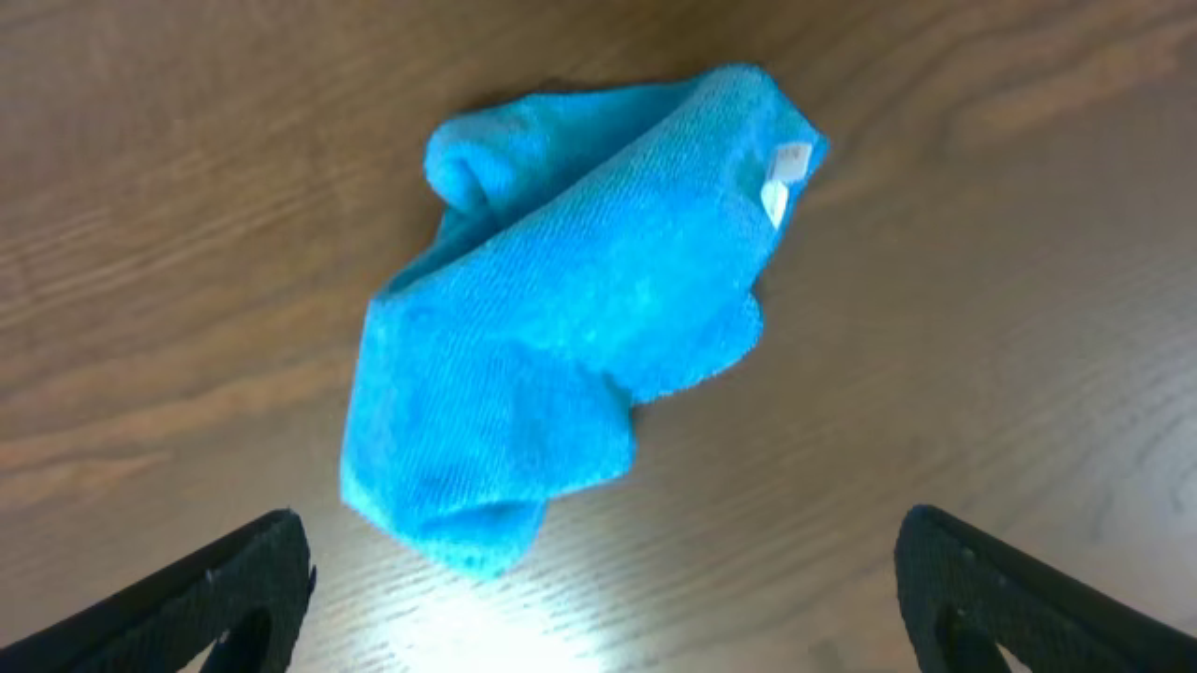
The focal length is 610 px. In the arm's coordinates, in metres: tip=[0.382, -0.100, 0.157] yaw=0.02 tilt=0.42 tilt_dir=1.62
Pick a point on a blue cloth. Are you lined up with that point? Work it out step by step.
Blue cloth: at (649, 176)
Going straight down, the gripper lands at: (599, 410)
Gap right in the picture ≈ 0.017 m
Gap up in the picture ≈ 0.086 m
Picture right, in the arm's axes = (cos(yaw), sin(yaw)) = (cos(0.02), sin(0.02)) = (1.000, 0.020)
Picture up, in the arm's axes = (-sin(yaw), cos(yaw)) = (-0.020, 1.000)
Move = gap right · picture right + gap up · picture up = 0.017 · (1.000, 0.020) + 0.086 · (-0.020, 1.000) = (0.015, 0.086) m
Target = tip + move = (0.382, -0.100) + (0.015, 0.086) = (0.397, -0.014) m
Length of the move = √(0.015² + 0.086²) = 0.087 m
Lined up (within 0.02 m)? 0.087 ≥ 0.02, so no
